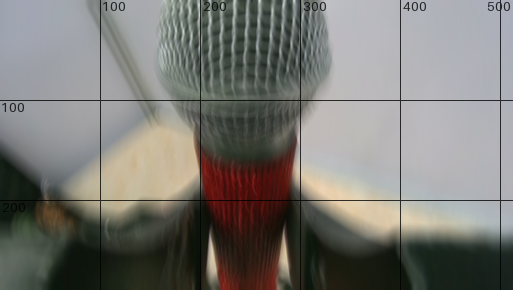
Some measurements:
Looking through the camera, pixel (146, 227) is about 0.080 m away.
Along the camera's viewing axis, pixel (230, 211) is 0.106 m out.
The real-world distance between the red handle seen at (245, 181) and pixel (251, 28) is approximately 0.051 m.
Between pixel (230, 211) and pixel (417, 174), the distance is 0.457 m.
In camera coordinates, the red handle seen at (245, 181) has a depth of 0.093 m.
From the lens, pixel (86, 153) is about 0.686 m away.
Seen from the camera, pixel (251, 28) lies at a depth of 0.064 m.
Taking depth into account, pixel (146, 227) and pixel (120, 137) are 0.769 m apart.
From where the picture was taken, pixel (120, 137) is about 0.756 m away.
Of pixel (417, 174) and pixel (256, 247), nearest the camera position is pixel (256, 247).
